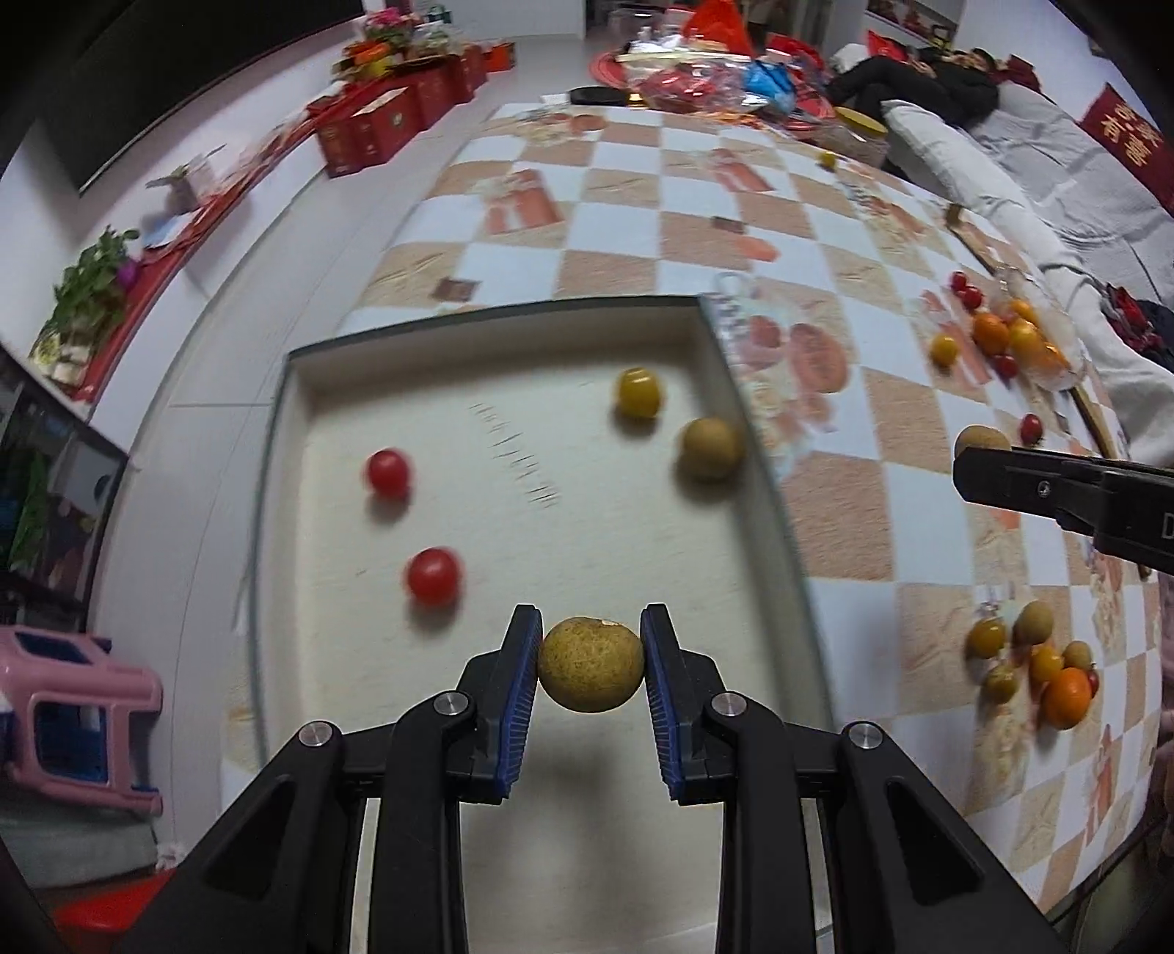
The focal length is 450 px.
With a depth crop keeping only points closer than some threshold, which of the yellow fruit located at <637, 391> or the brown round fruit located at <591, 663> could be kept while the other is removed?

the brown round fruit

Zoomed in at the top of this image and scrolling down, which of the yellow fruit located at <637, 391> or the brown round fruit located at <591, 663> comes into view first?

the yellow fruit

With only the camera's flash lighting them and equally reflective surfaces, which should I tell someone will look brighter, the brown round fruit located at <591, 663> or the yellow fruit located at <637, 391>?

the brown round fruit

